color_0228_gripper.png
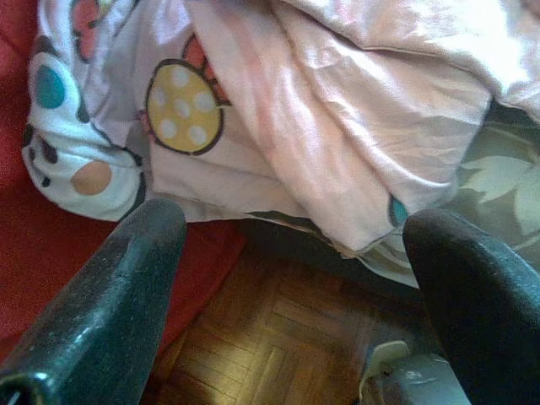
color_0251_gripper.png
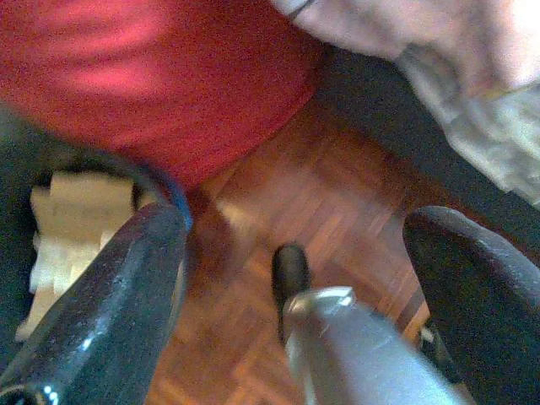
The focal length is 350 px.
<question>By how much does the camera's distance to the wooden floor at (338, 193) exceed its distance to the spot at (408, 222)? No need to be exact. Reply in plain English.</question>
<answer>23 inches more distance.</answer>
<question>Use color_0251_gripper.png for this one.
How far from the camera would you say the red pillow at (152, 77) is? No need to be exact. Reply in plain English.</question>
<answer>The camera is 13 inches from the red pillow at (152, 77).</answer>
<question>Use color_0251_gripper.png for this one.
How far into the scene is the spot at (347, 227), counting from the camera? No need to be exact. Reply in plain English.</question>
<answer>I'd estimate 26 inches.</answer>
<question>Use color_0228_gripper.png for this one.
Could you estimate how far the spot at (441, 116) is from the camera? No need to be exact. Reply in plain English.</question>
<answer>Somewhere near 8 inches.</answer>
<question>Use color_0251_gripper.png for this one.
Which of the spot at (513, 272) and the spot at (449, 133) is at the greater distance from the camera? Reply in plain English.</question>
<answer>The spot at (449, 133) lies farther out.</answer>
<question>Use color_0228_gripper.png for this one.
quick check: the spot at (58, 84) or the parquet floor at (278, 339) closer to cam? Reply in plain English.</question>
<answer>The spot at (58, 84) sits closer.</answer>
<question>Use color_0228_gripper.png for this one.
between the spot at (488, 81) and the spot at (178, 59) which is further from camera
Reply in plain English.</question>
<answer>The spot at (178, 59) sits farther back.</answer>
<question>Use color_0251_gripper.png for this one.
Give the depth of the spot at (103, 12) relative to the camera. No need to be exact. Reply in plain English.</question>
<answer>It's roughly 10 inches from the lens.</answer>
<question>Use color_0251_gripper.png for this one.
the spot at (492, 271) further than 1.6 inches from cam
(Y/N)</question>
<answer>Y</answer>
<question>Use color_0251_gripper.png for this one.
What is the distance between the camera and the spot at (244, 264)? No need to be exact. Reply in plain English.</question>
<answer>Looks like 26 inches.</answer>
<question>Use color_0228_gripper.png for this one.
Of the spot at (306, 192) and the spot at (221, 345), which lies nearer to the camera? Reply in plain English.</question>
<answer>The spot at (306, 192), by the look of it.</answer>
